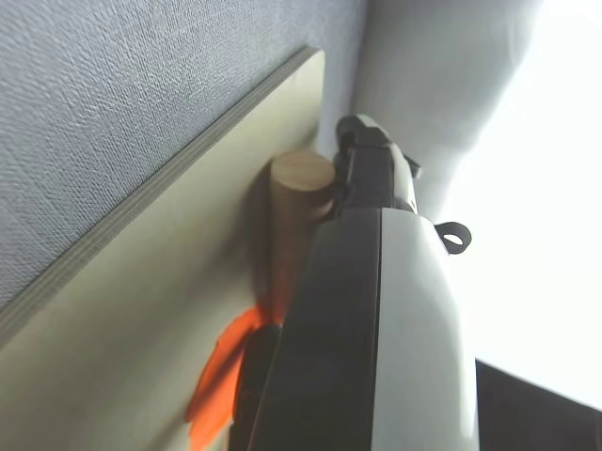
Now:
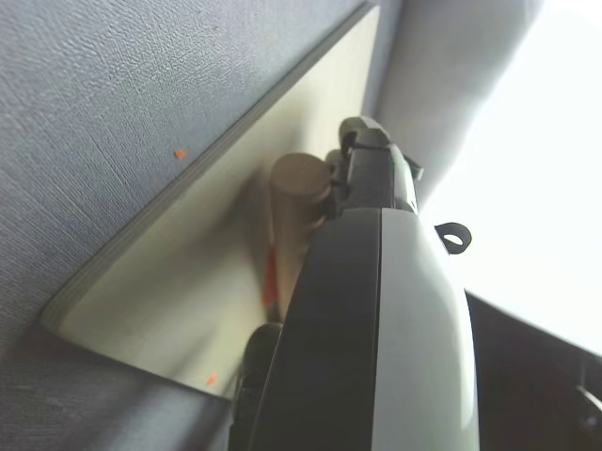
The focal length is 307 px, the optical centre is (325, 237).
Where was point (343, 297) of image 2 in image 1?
on the gripper
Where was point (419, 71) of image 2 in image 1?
[385, 125]
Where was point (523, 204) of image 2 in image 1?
[515, 261]
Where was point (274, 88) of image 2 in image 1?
[124, 205]
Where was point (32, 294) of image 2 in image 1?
out of view
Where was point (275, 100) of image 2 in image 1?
[119, 230]
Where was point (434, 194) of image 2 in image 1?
hidden
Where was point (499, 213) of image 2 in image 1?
[489, 271]
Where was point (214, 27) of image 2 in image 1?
out of view
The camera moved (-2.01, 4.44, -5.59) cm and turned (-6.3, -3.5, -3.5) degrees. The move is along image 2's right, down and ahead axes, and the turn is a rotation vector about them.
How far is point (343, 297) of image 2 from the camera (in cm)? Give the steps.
Same point in image 1: it moves with the camera, so can't triangulate
Estimated depth ≈ 6.3 cm
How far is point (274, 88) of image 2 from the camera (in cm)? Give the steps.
Same point in image 1: (124, 205)
Lens distortion: small
Without the rotation = (124, 205) rotated by (6.3, 3.5, 3.5) degrees = (149, 161)
Parallax in x = 149 − 274 = -125 px
Pixels from centre = 149 − 325 = -176 px
Depth = (focal length × move right − pixels from centre × move ahead) ÷ parallax = (307 × (-2.01) − (-176) × (-5.59)) ÷ (-125) = (-617.07 − 983.84) ÷ (-125) = -1600.91 ÷ (-125) = 12.8 cm
